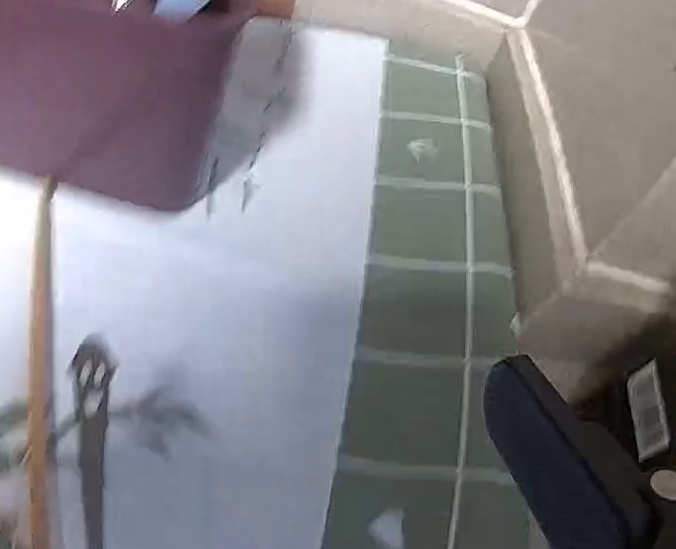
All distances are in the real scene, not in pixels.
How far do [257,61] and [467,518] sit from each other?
0.270 m

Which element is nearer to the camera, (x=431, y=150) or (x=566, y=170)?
(x=566, y=170)

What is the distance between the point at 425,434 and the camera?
23.0 cm

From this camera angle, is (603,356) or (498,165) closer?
(603,356)

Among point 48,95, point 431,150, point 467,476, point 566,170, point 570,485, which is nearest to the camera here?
point 570,485

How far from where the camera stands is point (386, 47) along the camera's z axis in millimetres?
356

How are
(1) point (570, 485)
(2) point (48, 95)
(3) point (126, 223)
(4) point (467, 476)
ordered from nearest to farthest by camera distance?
(1) point (570, 485)
(2) point (48, 95)
(4) point (467, 476)
(3) point (126, 223)

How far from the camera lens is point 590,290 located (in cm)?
24.5

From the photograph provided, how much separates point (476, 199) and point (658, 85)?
0.365ft

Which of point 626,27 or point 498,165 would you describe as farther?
point 498,165

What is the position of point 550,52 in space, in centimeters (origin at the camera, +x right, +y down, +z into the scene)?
(13.1, -12.6, 31.6)

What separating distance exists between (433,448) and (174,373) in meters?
0.106

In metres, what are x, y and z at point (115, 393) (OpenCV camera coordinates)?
(-0.082, 0.047, 0.207)

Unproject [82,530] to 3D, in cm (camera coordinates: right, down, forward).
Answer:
(-8.3, 9.2, 17.7)

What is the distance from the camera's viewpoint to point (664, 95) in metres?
0.208

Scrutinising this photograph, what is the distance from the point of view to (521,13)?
1.158 ft

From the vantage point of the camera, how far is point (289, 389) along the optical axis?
231mm

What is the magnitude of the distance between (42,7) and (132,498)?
0.176 m

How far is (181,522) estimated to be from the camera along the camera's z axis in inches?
7.51

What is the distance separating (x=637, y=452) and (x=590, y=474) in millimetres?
165

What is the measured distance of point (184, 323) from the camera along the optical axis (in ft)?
0.761

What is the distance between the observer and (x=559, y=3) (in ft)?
1.028

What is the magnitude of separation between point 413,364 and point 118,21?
0.579ft
